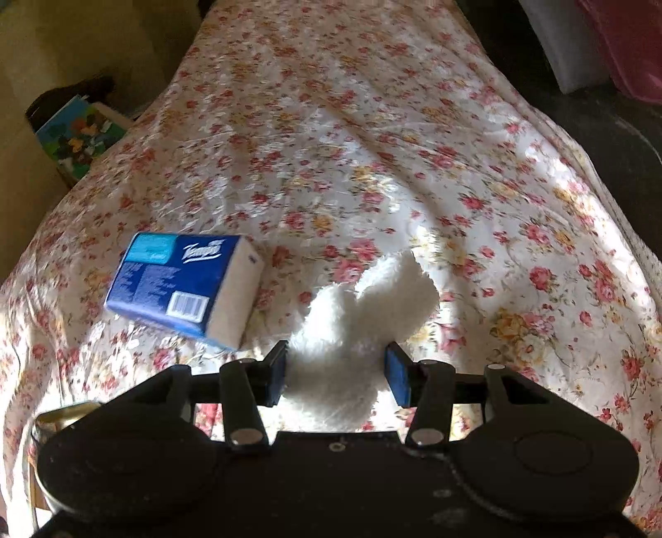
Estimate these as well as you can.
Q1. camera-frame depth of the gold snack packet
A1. Not in this picture

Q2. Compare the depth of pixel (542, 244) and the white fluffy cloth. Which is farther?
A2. Pixel (542, 244)

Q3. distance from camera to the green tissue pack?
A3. No green tissue pack visible

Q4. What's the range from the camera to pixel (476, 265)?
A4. About 254 mm

